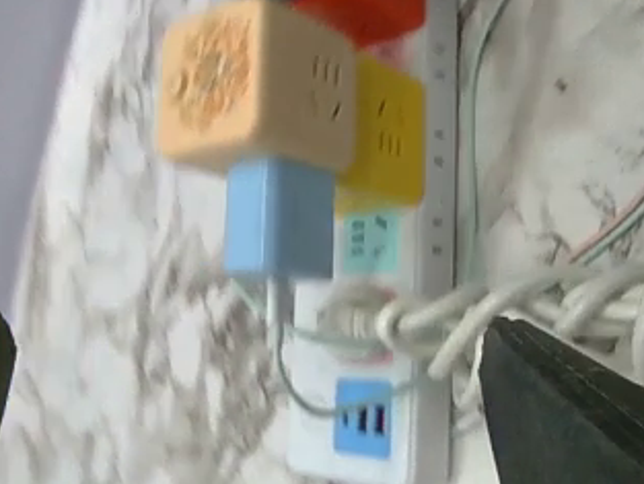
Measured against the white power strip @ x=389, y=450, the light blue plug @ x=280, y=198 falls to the left in the image.
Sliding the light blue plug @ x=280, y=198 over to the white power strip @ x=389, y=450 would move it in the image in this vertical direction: down.
